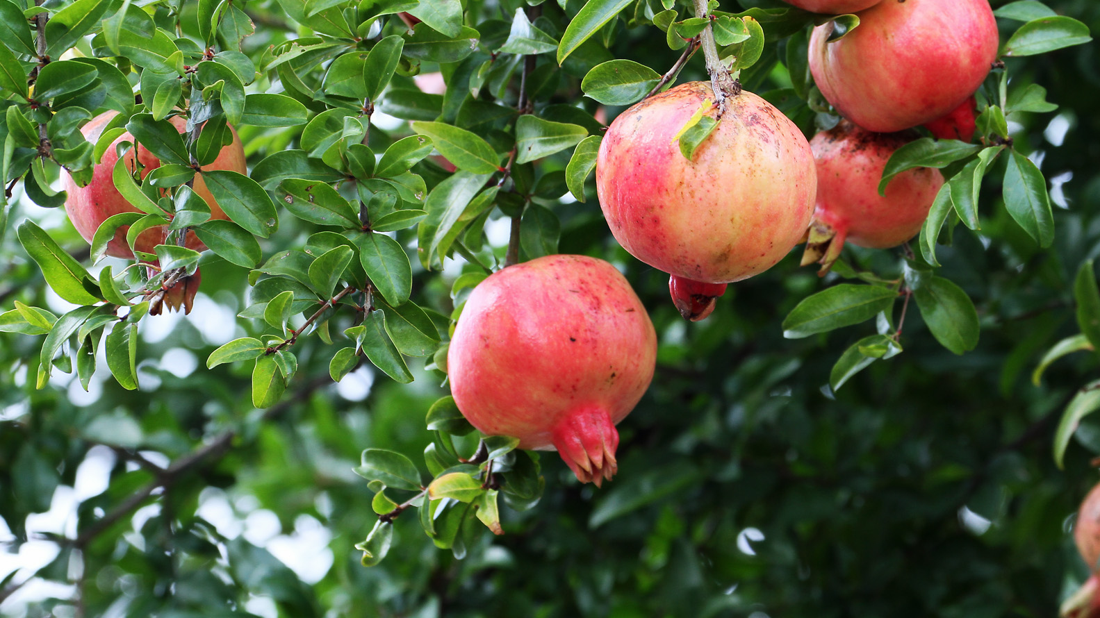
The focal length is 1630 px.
gripper aperture needed for the pomegranate calyx at 587,444, in inches?
Answer: Approximately 0.9 inches.
Would you mind estimating how wide the green leaf at 836,309 is, in inches?
Answer: About 0.7 inches across.
How long do you think the green leaf at 836,309 is, in inches?
Answer: 1.8 inches.
Using depth, how far is the pomegranate calyx at 587,444 from the green leaf at 836,309, in inches?
Answer: 4.9 inches
